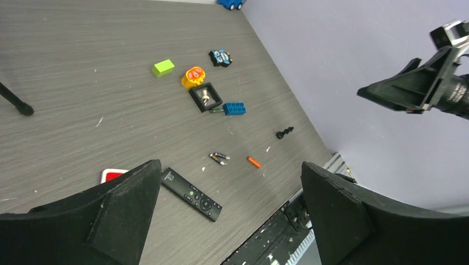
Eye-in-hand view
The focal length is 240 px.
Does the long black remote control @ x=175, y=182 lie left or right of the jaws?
left
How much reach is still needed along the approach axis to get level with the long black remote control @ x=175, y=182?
160 millimetres
